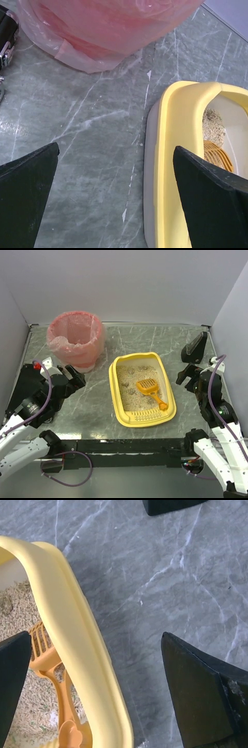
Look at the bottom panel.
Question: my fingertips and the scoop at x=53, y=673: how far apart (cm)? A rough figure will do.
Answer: 22cm

